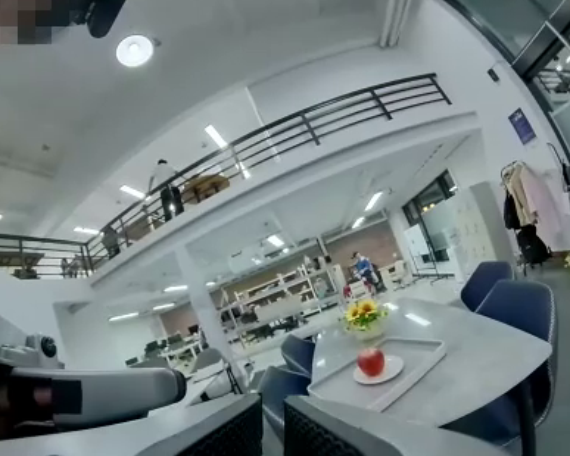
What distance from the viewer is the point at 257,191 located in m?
3.402

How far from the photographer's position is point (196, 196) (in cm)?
386.5

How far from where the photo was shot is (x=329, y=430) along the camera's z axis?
0.055m

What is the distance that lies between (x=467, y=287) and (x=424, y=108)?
3.467m

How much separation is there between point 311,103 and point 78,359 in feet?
23.268

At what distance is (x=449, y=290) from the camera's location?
395.1cm

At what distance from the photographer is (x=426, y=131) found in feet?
10.673

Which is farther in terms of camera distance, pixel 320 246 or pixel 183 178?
pixel 183 178

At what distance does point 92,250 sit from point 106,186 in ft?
4.796

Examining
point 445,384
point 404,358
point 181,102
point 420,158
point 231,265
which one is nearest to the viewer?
point 445,384

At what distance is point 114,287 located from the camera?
367.9cm

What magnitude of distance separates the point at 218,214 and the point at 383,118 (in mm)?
3094

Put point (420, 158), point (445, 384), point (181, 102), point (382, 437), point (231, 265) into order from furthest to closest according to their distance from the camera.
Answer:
point (420, 158) > point (181, 102) > point (231, 265) > point (445, 384) > point (382, 437)

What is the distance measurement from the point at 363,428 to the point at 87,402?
0.137 m

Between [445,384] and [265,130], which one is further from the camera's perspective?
[265,130]

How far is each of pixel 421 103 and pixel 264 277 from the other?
3.960 m

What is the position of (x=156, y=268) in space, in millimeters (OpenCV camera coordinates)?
(-2575, 714, 4024)

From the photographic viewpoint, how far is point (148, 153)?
4.247 metres

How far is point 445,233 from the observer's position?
4652 millimetres

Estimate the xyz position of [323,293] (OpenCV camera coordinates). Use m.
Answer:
(0.599, 0.987, 3.282)

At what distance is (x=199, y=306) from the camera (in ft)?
10.208

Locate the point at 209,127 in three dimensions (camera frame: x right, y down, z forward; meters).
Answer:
(-1.442, -2.054, 4.321)

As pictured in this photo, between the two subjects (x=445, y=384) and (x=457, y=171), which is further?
(x=457, y=171)
